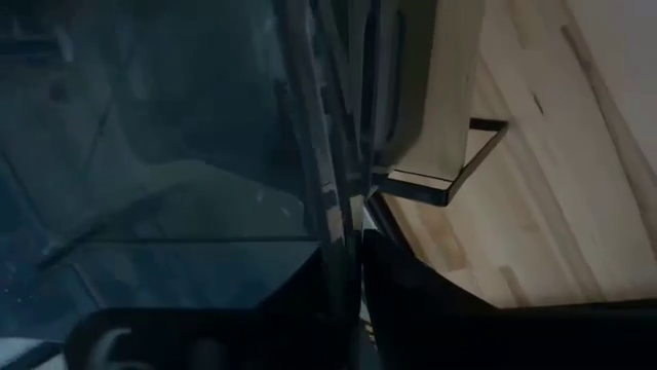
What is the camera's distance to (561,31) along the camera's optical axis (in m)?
0.265

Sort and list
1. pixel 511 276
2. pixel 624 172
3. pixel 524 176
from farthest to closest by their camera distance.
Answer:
pixel 511 276, pixel 524 176, pixel 624 172

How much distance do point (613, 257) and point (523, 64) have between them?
0.653ft

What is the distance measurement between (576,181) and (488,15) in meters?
0.169

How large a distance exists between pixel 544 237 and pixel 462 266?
0.100 meters

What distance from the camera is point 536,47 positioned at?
0.278 metres

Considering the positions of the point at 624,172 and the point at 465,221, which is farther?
the point at 465,221

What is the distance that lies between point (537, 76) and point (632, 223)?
154mm

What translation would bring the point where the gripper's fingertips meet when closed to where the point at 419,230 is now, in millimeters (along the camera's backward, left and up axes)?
(-309, -102, -35)

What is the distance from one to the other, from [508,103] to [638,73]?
0.089 meters

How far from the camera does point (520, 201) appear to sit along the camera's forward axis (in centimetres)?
33.5

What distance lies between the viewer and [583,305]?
0.338 metres

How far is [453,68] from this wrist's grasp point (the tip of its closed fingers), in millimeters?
132

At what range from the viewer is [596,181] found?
0.291m

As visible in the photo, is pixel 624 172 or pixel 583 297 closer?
pixel 624 172

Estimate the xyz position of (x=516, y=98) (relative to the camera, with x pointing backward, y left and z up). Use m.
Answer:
(-0.301, -0.170, 0.082)

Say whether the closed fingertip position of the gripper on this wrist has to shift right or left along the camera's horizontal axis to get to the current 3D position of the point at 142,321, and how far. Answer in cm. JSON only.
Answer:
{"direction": "left", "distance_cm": 2.9}

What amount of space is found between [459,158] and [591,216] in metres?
0.195

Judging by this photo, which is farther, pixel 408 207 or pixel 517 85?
pixel 408 207

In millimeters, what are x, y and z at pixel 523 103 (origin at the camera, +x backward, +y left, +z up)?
(-300, -175, 77)

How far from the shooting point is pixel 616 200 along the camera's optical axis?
0.948 feet

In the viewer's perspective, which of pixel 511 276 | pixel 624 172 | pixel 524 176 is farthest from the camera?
pixel 511 276

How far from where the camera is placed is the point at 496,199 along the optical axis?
34.9 centimetres

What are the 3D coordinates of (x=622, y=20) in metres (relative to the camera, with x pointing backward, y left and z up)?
(-0.243, -0.215, 0.124)

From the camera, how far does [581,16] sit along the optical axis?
0.255 m

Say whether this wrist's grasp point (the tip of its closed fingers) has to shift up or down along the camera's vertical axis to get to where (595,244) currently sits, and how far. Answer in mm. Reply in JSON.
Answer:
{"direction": "down", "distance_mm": 34}

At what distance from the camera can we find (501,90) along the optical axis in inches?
12.03
